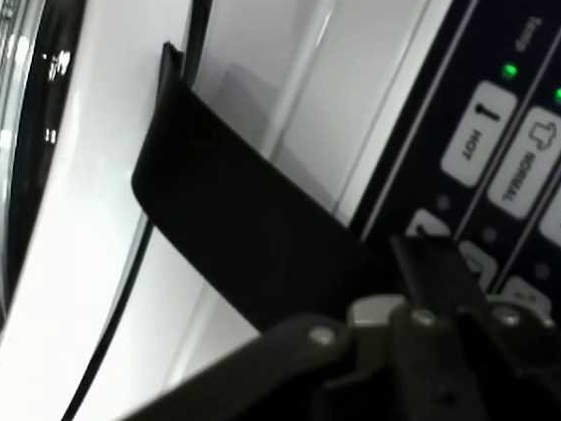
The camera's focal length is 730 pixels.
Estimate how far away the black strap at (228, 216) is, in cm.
22.4
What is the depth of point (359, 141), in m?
0.200
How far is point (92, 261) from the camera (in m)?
0.311
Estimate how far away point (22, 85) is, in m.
0.587
